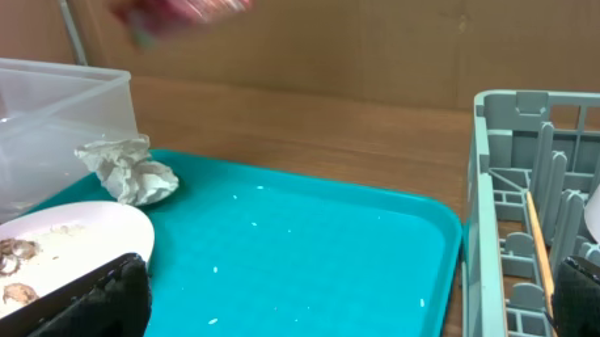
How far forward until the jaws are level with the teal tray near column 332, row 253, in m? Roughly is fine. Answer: 0.21 metres
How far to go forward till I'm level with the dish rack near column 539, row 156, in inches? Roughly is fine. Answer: 11 inches
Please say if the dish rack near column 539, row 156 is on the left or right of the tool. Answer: Right
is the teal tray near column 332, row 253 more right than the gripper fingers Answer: No
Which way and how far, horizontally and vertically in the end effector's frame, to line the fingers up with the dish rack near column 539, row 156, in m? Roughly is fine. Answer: 0.18 metres right and 0.12 metres down
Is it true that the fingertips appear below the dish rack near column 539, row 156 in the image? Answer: Yes
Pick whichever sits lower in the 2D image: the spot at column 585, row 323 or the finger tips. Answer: The spot at column 585, row 323
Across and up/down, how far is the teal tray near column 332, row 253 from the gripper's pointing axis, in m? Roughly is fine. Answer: 0.02 metres left and 0.18 metres down
